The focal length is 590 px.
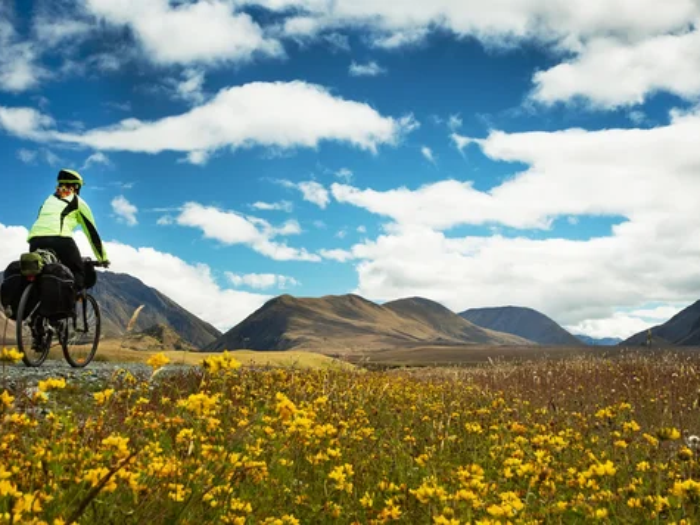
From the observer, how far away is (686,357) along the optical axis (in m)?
18.9

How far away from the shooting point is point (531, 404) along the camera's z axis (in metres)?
11.4

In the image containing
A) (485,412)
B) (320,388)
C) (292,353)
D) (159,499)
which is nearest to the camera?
(159,499)

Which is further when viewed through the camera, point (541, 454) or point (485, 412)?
point (485, 412)

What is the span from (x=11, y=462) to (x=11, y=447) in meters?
0.56

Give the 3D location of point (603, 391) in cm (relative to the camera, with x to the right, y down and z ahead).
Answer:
(582, 297, 1402)

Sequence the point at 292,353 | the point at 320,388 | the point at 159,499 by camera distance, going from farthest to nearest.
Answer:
1. the point at 292,353
2. the point at 320,388
3. the point at 159,499

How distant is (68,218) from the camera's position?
1082cm

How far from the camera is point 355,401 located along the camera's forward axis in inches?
405

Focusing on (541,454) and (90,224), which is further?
(90,224)

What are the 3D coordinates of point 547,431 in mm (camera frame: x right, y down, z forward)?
(2314, 1987, 7121)

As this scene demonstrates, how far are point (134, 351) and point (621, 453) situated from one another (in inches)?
644

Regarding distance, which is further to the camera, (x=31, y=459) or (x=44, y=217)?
(x=44, y=217)

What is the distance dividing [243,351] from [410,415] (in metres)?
18.6

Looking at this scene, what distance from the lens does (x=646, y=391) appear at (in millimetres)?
12407

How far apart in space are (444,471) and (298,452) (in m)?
1.44

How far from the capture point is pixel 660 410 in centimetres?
1081

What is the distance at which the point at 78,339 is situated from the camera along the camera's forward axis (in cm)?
1227

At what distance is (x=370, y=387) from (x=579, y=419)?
436cm

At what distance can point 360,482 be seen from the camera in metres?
5.59

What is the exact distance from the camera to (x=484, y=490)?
3969 mm

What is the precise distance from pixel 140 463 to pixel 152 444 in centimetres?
22

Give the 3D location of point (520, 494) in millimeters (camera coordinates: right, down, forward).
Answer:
(1602, 2186, 5682)
